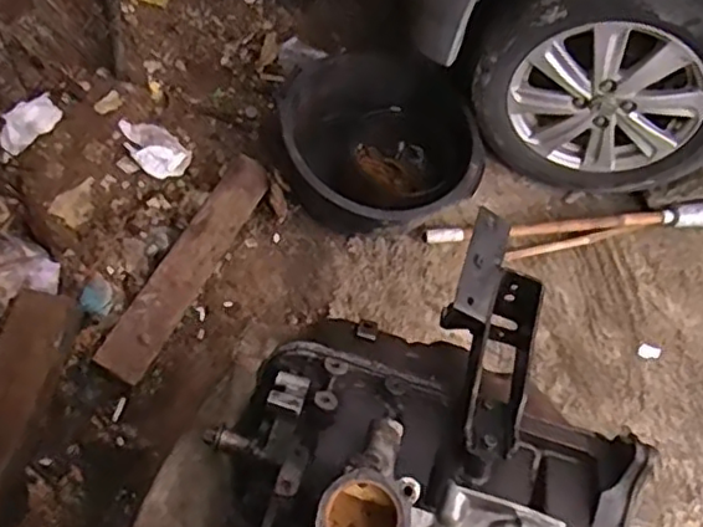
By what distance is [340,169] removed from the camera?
5.464ft

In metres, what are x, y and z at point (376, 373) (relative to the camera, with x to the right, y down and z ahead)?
(0.024, 0.104, 0.700)

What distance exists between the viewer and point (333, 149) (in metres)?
1.67

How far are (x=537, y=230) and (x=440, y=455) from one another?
1092 millimetres

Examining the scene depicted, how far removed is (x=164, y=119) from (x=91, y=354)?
56.8 cm

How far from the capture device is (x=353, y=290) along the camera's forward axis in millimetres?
1568

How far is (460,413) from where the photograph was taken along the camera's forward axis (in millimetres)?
690

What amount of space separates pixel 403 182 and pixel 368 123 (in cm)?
15.5

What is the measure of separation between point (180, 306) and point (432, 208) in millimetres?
540

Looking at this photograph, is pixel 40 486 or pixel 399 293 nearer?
pixel 40 486

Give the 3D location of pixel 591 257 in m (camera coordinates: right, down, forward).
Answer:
(0.541, -0.013, 1.663)

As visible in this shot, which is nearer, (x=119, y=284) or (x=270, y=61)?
(x=119, y=284)

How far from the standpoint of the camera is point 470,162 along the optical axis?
1.54 m

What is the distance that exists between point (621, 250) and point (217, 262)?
0.91 m

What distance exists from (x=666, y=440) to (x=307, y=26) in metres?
1.29

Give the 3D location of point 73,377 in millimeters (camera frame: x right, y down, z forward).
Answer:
(-516, 211, 1371)

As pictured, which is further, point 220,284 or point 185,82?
point 185,82

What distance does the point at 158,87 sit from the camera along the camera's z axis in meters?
1.67

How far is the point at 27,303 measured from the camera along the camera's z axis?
135.5 cm

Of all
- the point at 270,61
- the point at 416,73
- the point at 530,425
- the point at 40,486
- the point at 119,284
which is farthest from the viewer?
the point at 270,61

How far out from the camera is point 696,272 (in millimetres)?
1668

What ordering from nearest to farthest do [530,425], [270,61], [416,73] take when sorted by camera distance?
1. [530,425]
2. [416,73]
3. [270,61]

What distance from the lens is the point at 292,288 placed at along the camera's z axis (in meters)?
1.54
